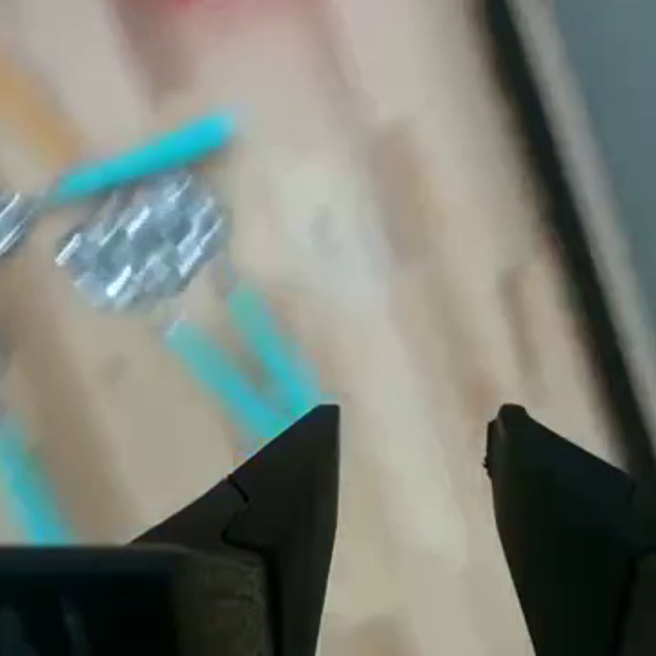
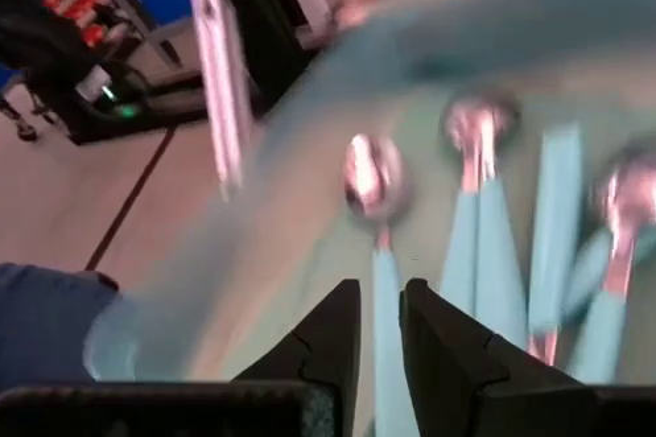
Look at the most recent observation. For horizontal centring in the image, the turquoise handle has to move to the left.
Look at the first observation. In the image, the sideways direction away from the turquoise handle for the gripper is right.
